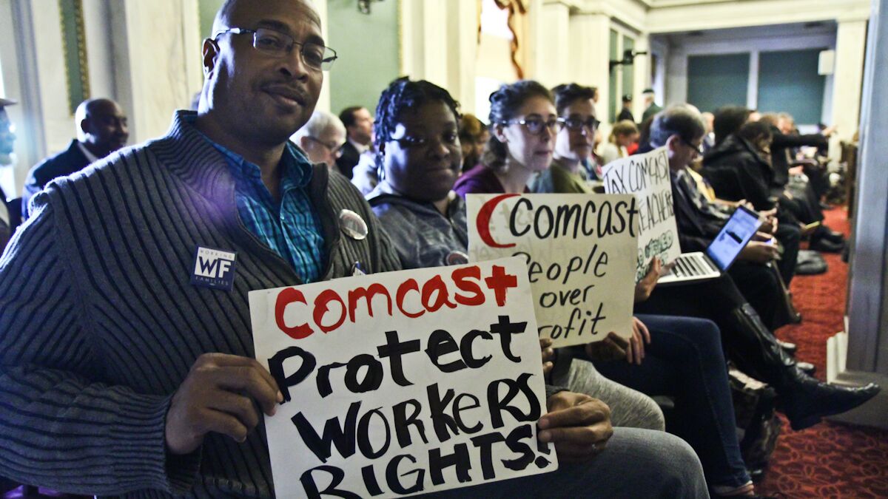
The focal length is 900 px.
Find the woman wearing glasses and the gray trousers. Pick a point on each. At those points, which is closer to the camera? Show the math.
Woman wearing glasses: pixel (654, 335), depth ≈ 232.9 cm
Gray trousers: pixel (613, 397), depth ≈ 208.0 cm
Compare the depths: 208.0 < 232.9
Closer to the camera: gray trousers
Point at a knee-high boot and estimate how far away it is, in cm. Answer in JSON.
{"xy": [785, 373], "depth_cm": 263.2}
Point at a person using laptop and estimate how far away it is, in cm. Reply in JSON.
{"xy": [733, 304], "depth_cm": 271.2}
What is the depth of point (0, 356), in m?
1.381
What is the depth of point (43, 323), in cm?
138.4
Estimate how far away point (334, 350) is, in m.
1.421
